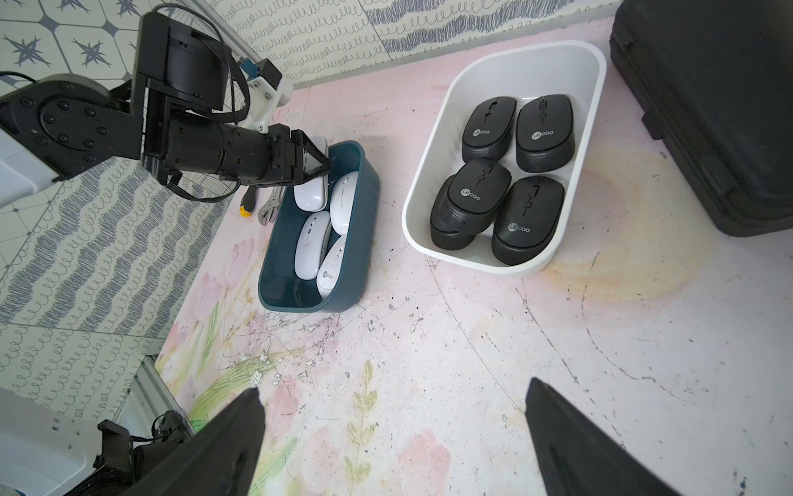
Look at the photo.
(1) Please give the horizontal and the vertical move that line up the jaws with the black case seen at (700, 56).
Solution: 243 millimetres to the right, 113 millimetres up
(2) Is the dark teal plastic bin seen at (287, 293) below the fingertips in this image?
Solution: no
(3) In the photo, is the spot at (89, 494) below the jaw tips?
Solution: yes
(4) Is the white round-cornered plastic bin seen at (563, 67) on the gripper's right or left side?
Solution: right
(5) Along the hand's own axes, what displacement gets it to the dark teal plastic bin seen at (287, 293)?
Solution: 168 millimetres to the left, 174 millimetres down, 293 millimetres forward
